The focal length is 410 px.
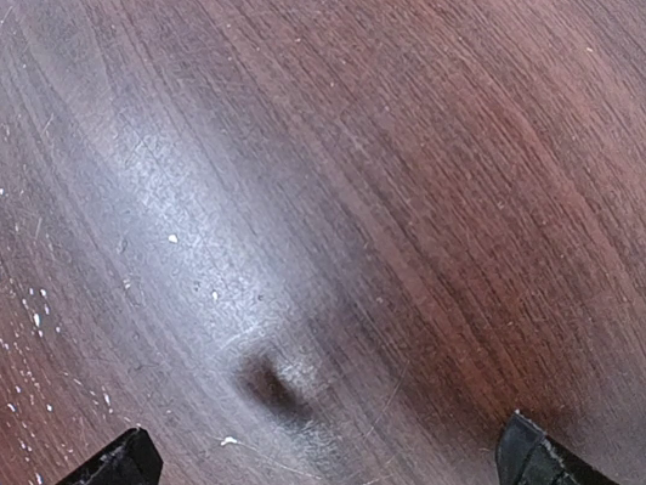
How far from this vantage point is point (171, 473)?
13.2cm

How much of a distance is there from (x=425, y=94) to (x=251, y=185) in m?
0.051

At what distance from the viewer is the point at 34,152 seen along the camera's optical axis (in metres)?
0.138

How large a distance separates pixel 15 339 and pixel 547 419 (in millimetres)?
217

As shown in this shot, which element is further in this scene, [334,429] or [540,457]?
[334,429]

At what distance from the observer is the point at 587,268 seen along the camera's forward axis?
0.279ft

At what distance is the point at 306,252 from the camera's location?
0.106 m

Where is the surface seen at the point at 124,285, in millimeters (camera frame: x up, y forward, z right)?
(-14, 127, -67)

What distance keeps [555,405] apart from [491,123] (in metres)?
0.073

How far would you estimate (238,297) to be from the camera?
0.113m

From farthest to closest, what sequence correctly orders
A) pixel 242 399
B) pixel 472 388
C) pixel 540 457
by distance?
pixel 242 399 → pixel 472 388 → pixel 540 457

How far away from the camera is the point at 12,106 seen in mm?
142

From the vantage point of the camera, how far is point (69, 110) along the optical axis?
12.9cm

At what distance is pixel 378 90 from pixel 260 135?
0.033m

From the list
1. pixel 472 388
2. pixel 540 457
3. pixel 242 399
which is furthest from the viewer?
pixel 242 399

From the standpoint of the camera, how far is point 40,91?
5.29 inches

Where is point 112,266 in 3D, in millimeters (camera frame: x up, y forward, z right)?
(-8, 128, -72)

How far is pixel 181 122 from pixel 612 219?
0.393 feet

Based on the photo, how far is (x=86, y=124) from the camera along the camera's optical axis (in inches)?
4.98

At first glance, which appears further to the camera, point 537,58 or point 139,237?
point 139,237

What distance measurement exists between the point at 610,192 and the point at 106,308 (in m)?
0.157

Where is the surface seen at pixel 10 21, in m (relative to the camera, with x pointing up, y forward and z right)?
(0.108, 0.141, -0.154)
